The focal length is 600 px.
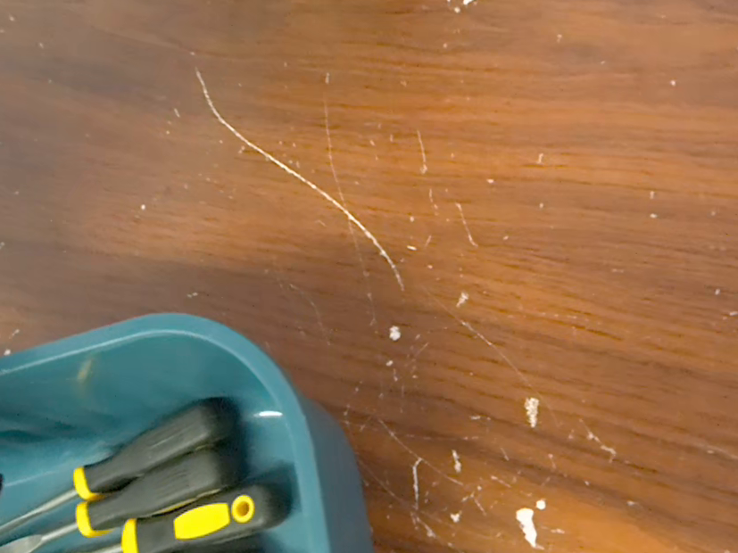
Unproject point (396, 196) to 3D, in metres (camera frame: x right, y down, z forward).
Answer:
(0.013, -0.029, 0.252)

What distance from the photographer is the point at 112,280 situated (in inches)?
11.16

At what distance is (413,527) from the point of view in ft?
0.672

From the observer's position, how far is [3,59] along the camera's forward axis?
1.167ft

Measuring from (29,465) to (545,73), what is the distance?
0.254 metres

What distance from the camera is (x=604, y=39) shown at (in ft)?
0.808

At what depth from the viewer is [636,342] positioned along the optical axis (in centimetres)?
20.3

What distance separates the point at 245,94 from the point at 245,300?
93mm

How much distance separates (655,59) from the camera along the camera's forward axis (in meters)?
0.237

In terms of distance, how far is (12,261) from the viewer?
30.6 cm

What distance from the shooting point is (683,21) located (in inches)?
9.38

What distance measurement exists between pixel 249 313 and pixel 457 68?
129mm

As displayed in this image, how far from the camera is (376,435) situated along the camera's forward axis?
221mm

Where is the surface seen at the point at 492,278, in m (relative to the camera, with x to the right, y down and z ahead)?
(0.048, 0.002, 0.227)

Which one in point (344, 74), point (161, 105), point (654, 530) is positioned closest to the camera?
point (654, 530)

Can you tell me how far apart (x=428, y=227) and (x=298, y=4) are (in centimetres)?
12.7

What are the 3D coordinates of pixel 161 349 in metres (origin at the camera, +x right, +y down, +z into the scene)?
(-0.061, 0.021, 0.184)

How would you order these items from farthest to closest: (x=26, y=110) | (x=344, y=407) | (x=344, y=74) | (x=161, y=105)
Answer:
1. (x=26, y=110)
2. (x=161, y=105)
3. (x=344, y=74)
4. (x=344, y=407)

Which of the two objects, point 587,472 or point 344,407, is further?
point 344,407

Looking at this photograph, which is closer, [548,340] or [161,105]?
[548,340]

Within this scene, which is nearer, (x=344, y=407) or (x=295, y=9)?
(x=344, y=407)

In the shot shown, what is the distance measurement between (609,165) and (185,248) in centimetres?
18.1

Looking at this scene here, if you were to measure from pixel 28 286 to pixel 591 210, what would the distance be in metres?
0.254
